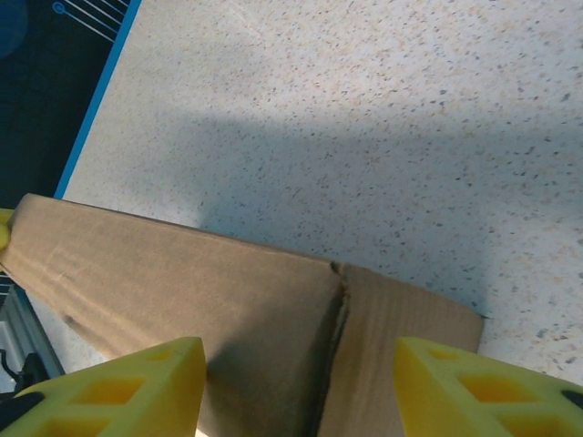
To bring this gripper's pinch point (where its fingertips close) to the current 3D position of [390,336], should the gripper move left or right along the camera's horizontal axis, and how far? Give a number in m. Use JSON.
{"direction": "right", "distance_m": 0.028}

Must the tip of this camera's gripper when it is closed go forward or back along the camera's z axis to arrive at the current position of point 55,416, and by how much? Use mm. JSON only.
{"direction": "back", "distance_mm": 35}

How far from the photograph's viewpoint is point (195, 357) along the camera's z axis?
8.6cm

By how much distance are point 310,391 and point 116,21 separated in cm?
81.2

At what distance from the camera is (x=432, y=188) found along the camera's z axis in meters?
0.239

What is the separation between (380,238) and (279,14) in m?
0.279

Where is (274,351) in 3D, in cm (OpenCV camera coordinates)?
(-0.5, 3.3, 9.0)

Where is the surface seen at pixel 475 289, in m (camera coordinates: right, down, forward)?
(0.108, 0.040, 0.210)

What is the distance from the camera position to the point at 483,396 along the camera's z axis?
0.237ft

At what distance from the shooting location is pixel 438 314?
140mm

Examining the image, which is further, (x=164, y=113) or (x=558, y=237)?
(x=164, y=113)

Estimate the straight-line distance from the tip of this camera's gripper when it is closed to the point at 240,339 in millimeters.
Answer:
17

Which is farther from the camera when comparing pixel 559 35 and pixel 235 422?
pixel 559 35

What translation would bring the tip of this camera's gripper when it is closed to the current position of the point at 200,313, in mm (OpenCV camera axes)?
(-30, -6, 18)

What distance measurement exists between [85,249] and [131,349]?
0.069m

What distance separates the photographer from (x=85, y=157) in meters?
0.622

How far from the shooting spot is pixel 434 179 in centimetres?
23.9

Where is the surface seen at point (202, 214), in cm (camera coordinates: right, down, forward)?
(-9.7, -0.8, 38.3)

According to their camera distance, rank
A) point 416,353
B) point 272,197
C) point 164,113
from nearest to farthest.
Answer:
point 416,353 → point 272,197 → point 164,113

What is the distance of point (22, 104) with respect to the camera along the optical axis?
24.50 inches

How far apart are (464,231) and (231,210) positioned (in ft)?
0.706

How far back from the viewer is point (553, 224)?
0.194 meters

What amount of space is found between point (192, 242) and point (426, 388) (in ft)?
0.285

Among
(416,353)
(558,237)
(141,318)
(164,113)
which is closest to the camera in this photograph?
(416,353)

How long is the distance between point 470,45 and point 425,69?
32 millimetres

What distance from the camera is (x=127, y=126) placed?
1.789 ft

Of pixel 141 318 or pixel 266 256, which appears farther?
pixel 141 318
